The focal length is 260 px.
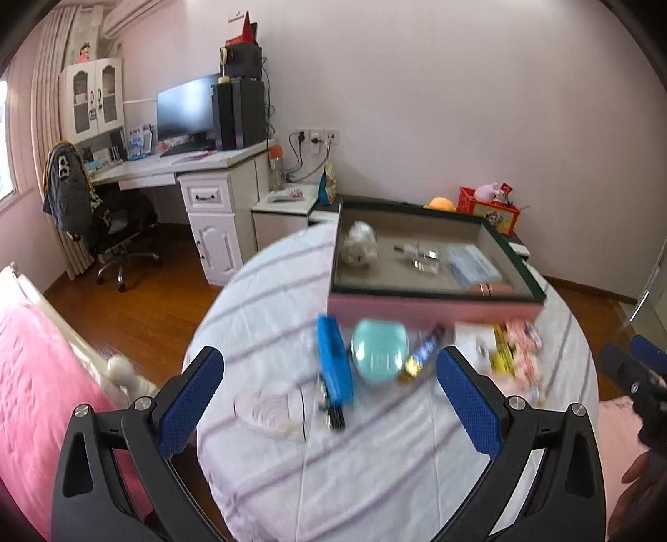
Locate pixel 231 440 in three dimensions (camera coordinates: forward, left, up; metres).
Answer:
(0.174, 0.082, -0.141)

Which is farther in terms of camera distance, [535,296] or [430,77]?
[430,77]

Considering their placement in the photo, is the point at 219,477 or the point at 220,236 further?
the point at 220,236

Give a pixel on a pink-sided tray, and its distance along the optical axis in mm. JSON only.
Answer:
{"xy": [433, 310], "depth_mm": 259}

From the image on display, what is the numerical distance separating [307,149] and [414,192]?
66.9 cm

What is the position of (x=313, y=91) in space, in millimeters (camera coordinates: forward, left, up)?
(1148, 79, 1006)

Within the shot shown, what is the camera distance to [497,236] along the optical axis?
1.214 feet

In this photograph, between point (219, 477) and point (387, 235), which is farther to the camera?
point (387, 235)

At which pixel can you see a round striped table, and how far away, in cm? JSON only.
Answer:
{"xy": [375, 466], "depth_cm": 15.9}

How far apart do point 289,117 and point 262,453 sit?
1521 mm

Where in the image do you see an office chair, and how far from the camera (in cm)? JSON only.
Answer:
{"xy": [113, 217], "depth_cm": 117.9}

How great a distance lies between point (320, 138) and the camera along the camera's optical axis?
4.295 feet

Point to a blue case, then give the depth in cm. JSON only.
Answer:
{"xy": [333, 366], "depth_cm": 21.2}

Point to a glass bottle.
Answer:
(421, 256)

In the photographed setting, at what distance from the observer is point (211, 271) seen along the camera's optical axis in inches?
53.05

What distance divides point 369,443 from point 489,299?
19.7 centimetres

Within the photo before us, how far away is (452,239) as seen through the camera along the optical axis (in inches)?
17.63

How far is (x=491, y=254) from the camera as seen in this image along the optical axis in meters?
0.39

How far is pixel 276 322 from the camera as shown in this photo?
28.3 cm

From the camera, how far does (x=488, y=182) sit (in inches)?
48.38

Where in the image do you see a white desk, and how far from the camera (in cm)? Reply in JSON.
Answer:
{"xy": [199, 166], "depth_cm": 97.0}

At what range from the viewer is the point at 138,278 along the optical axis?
1.43 meters

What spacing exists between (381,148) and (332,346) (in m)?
1.33
